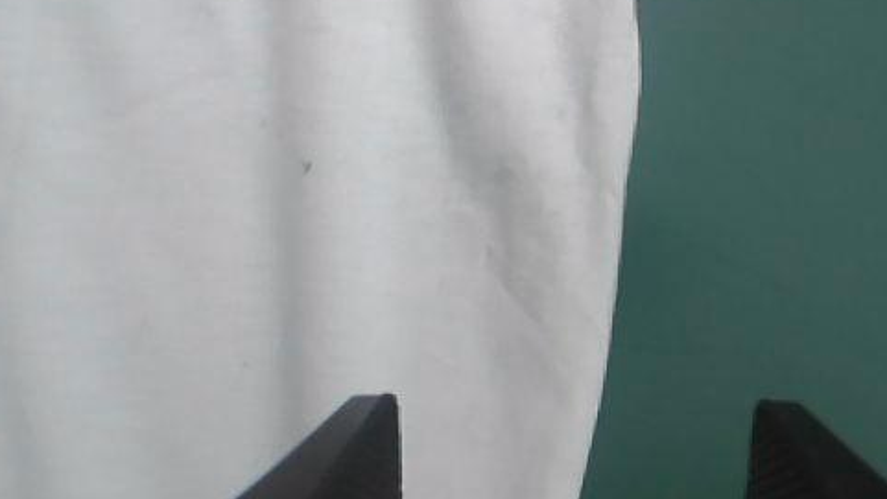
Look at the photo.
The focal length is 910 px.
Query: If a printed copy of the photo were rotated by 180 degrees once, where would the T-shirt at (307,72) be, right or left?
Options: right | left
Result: right
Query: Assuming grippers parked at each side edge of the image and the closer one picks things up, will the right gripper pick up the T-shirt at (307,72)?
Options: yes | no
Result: no
